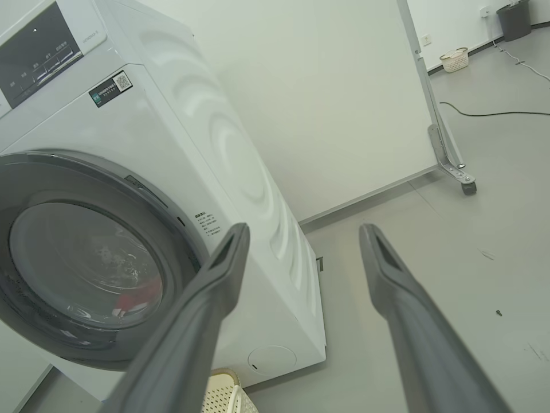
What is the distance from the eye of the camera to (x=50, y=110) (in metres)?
0.423

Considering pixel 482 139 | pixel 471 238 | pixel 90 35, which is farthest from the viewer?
pixel 482 139

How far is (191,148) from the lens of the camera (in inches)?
17.66

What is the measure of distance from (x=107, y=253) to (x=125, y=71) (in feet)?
1.130

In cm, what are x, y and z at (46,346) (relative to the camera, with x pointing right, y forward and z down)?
(-46.7, 56.5, 28.5)

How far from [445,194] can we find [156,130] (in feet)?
2.829

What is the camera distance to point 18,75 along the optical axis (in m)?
0.411

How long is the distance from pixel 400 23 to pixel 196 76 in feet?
2.030

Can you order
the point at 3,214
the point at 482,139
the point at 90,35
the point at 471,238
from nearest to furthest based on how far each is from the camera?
the point at 90,35 → the point at 3,214 → the point at 471,238 → the point at 482,139

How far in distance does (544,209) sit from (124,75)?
88.7 centimetres

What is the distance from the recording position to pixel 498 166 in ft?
2.814

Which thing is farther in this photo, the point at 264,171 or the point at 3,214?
the point at 264,171

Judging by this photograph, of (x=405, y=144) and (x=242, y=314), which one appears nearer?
(x=242, y=314)

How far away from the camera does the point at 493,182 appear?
80.9 cm

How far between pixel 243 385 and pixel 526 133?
1200 millimetres

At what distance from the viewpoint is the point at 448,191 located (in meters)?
0.893

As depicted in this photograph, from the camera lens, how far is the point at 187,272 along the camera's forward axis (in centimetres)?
46.6

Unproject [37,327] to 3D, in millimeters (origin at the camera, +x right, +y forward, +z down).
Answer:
(-476, 559, 241)

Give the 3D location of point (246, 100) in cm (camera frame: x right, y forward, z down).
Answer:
(-9.1, 92.1, -33.4)

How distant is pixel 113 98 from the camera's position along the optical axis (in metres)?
0.411

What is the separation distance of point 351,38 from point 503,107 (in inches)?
33.84

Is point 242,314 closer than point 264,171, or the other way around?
point 242,314

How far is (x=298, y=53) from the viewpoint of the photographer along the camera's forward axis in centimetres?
86.2
